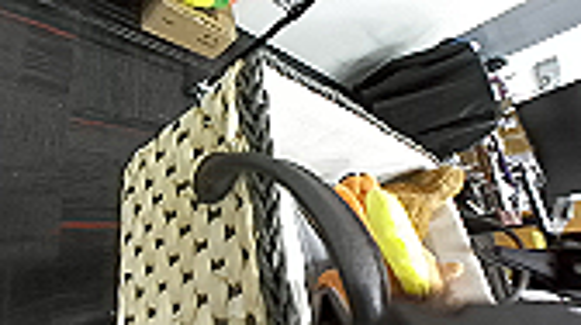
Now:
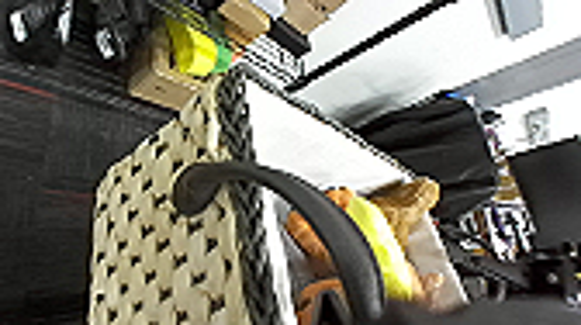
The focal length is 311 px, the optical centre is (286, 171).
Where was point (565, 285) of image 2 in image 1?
out of view
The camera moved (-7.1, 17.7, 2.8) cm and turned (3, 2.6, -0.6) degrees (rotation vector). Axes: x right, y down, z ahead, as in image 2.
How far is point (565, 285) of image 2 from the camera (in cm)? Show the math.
Match in image 1: out of view, so can't triangulate
Estimated depth ~ 36.8 cm
